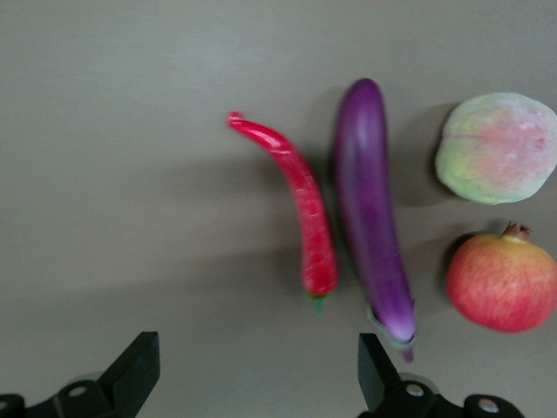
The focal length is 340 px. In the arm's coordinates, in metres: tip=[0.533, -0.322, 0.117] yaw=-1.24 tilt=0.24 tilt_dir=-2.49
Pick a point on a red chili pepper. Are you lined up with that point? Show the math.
Red chili pepper: pixel (319, 274)
Going straight down, the gripper lands at: (256, 240)
Gap right in the picture: about 0.050 m
Gap up in the picture: about -0.024 m
Picture right, in the arm's axes = (cos(yaw), sin(yaw)) = (cos(-1.24), sin(-1.24)) = (0.325, -0.946)
Picture up, in the arm's axes = (-sin(yaw), cos(yaw)) = (0.946, 0.325)
Move = gap right * picture right + gap up * picture up = 0.050 * (0.325, -0.946) + (-0.024) * (0.946, 0.325) = (-0.006, -0.055) m
Target = tip + move = (0.533, -0.322) + (-0.006, -0.055) = (0.527, -0.377) m
Distance to move = sqrt((-0.006)^2 + (-0.055)^2) = 0.055 m
Lined up (within 0.02 m)? 0.055 >= 0.02, so no
